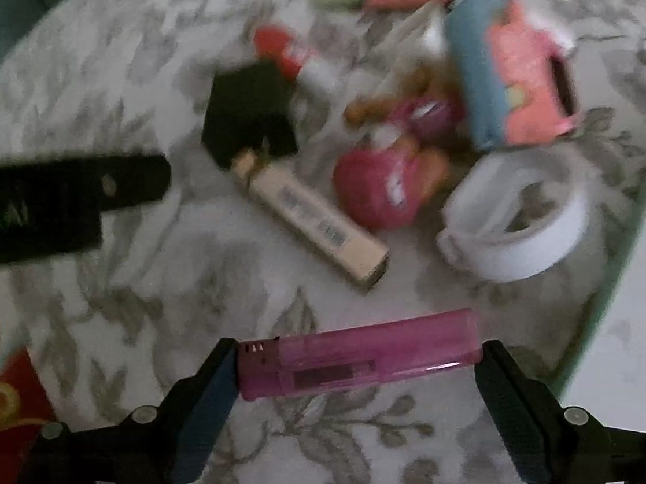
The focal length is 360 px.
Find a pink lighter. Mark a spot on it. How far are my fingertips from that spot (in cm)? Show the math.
Where the fingertips would meet: at (359, 344), depth ≈ 12.9 cm
Pink lighter: at (359, 354), depth ≈ 10.6 cm
Ahead = object depth - fingertip depth = 10.6 - 12.9 = -2.3 cm
Right of the fingertips ≈ 0.0 cm
Down from the fingertips ≈ -0.3 cm
Straight-line distance = sqrt(ahead^2 + right^2 + down^2) = sqrt((-2.3)^2 + 0.0^2 + (-0.3)^2) = 2.3 cm
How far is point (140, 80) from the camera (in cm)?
20.7
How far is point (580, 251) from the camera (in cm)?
14.2
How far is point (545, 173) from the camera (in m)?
0.132
